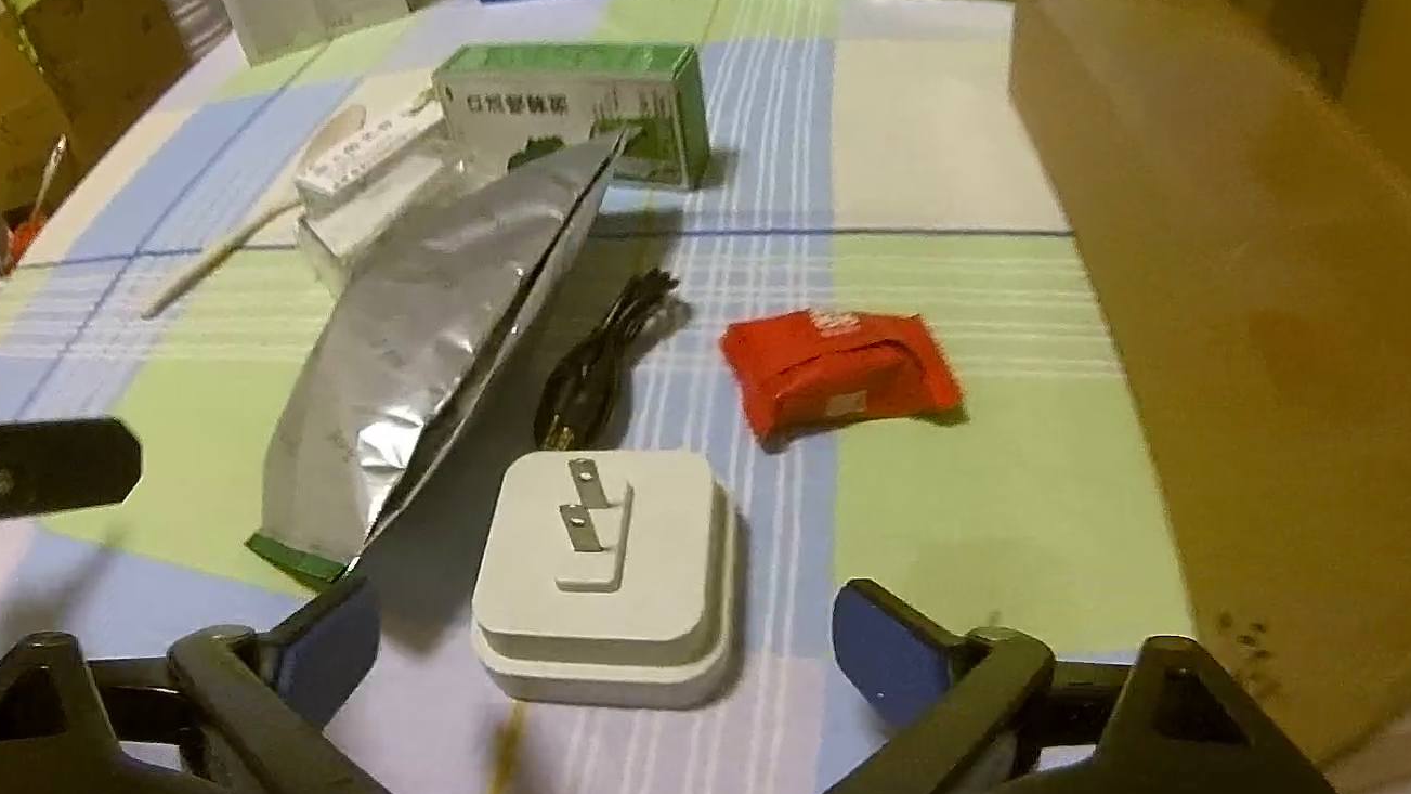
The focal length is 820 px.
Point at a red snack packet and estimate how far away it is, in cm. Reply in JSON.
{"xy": [802, 366], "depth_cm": 23.6}
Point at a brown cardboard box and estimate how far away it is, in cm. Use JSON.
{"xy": [1242, 73], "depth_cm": 12.9}
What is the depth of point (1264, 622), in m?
0.13
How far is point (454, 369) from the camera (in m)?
0.22
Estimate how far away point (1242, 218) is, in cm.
14.1
